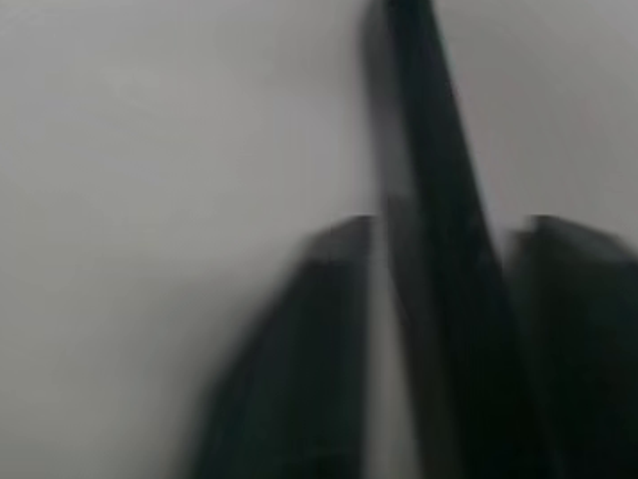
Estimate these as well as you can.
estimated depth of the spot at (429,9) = 4.5 in
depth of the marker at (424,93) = 4.1 in
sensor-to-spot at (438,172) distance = 3.7 in
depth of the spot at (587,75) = 4.2 in
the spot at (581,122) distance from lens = 4.0 in
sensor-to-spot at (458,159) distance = 3.8 in
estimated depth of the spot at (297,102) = 4.4 in
